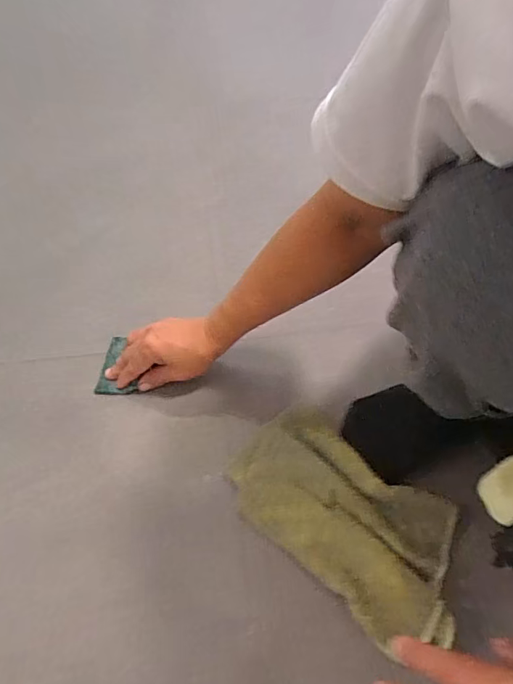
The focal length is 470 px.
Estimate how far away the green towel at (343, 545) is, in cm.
42.6
